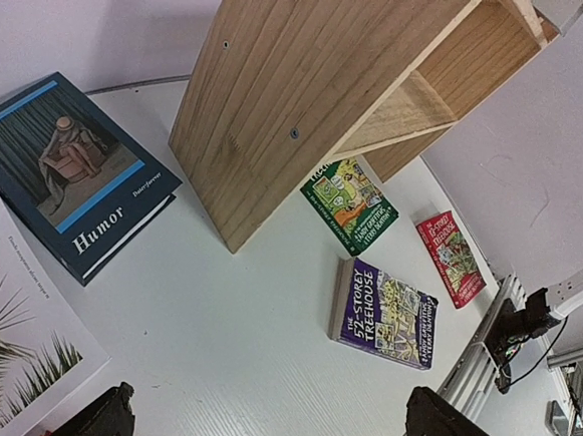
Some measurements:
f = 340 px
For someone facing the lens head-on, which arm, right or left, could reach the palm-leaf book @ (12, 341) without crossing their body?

Right

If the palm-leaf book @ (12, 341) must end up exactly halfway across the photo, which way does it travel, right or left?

Right

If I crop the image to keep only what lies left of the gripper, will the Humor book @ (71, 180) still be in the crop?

Yes

